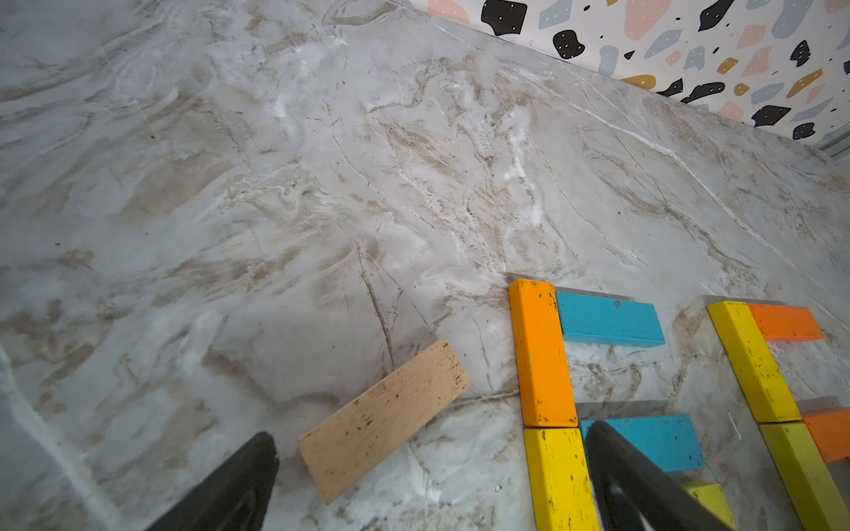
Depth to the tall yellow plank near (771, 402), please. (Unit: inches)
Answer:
8.9 inches
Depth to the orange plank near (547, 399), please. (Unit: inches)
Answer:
7.0 inches
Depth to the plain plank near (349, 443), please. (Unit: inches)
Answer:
5.6 inches
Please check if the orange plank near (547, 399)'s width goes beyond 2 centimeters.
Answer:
yep
